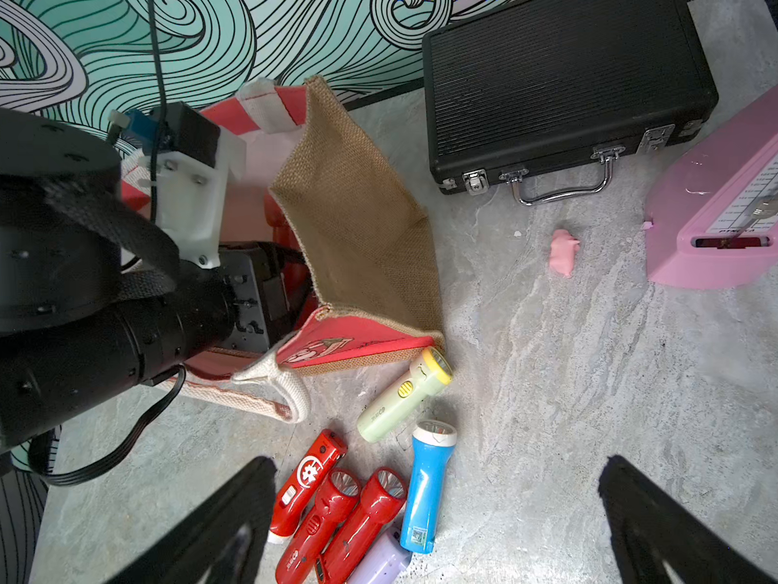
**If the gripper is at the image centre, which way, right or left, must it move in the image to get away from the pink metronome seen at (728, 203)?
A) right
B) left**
B) left

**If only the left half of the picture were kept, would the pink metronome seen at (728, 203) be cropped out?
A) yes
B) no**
A) yes

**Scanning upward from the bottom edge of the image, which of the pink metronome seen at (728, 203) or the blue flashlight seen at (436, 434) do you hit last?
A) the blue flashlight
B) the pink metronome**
B) the pink metronome

